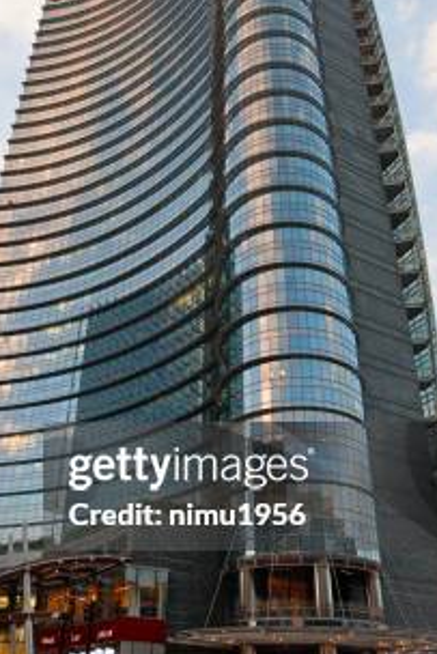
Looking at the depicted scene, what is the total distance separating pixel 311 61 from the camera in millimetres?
79203

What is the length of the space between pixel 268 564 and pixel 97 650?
13048 millimetres

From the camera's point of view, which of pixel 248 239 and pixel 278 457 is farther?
pixel 248 239

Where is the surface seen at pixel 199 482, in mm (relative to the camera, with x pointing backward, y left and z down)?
(-69927, 2017, 14717)

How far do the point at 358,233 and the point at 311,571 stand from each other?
39654 millimetres

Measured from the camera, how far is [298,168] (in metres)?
71.1

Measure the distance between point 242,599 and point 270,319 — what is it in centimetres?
2348

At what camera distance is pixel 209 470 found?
70634 millimetres

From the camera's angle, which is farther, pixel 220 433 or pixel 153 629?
pixel 220 433

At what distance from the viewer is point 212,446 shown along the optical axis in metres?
72.8

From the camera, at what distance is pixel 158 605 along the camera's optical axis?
5050 centimetres

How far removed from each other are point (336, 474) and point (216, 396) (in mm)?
23153

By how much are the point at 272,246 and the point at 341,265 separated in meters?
6.84

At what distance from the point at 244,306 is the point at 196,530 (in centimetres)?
2083

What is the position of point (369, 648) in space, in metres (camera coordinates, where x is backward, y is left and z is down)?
(-51.58, -9.92, 21.48)

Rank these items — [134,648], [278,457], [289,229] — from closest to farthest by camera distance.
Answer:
[134,648] < [278,457] < [289,229]

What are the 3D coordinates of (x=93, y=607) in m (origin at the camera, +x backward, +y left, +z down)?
(-48.90, 8.44, 18.62)

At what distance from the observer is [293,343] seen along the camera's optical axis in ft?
207

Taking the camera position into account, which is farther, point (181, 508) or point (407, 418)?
point (407, 418)

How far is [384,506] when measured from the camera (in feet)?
209

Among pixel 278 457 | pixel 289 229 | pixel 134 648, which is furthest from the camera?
pixel 289 229

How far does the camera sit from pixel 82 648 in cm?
4937

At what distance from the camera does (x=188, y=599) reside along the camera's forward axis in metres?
53.0
